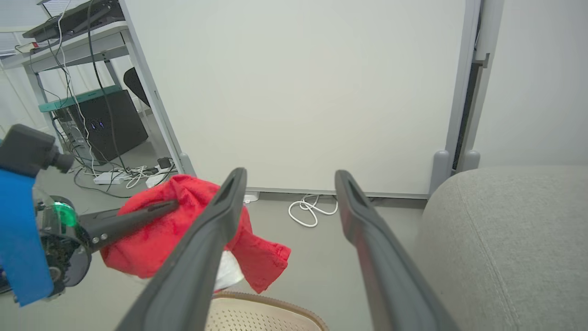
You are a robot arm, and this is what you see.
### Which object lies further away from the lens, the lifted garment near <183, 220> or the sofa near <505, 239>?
The sofa.

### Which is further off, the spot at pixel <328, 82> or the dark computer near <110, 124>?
The dark computer near <110, 124>.

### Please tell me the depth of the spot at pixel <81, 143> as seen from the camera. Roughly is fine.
150 cm.

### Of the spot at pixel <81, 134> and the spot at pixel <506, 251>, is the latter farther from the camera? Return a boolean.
False

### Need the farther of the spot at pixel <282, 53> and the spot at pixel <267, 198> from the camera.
The spot at pixel <267, 198>.

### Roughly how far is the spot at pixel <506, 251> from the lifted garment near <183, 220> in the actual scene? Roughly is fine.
35 cm.

